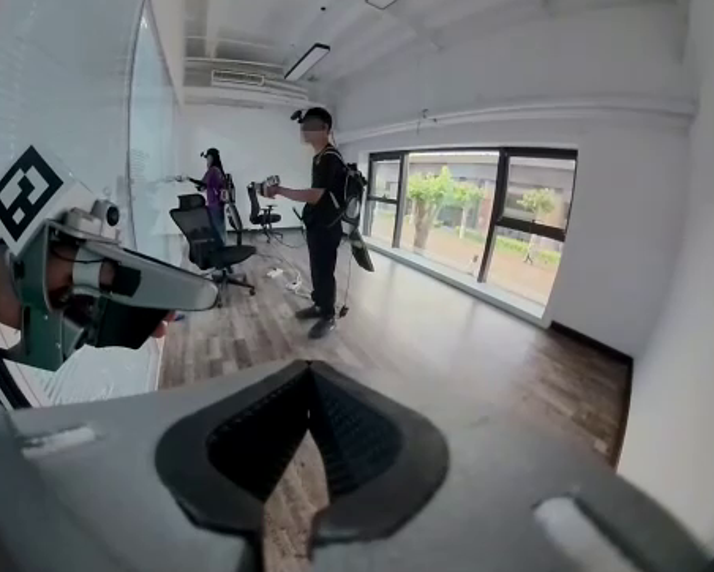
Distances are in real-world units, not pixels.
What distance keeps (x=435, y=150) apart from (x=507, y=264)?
175.6cm

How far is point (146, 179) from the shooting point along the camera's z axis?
1321mm

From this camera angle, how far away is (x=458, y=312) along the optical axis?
2.366m

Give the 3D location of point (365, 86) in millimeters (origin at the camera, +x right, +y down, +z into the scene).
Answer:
(277, -3313, 3208)

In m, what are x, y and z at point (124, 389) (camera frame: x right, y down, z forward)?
(-0.980, 0.518, 0.750)

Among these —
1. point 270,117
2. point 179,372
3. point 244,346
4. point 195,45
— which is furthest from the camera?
point 270,117

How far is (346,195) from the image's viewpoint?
1443mm

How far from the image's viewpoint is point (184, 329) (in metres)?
1.621

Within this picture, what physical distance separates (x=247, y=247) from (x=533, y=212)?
9.732 ft

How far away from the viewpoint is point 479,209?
2712 millimetres

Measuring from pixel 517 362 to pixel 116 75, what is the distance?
316.7cm

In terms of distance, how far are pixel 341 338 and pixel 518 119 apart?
2.735 meters

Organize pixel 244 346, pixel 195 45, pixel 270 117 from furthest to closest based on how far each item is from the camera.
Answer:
pixel 270 117, pixel 195 45, pixel 244 346

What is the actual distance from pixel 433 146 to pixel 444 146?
0.170 m

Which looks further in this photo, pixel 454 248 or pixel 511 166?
pixel 454 248

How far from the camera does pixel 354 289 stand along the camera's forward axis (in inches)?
102.69

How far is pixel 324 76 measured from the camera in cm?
331.5

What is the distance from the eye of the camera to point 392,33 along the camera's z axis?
6.843 ft

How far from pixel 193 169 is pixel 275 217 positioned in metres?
1.793

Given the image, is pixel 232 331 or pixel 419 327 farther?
pixel 419 327

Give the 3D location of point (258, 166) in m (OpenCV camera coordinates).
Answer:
(-1.819, -2.213, 3.850)

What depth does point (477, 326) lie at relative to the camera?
7.109 feet
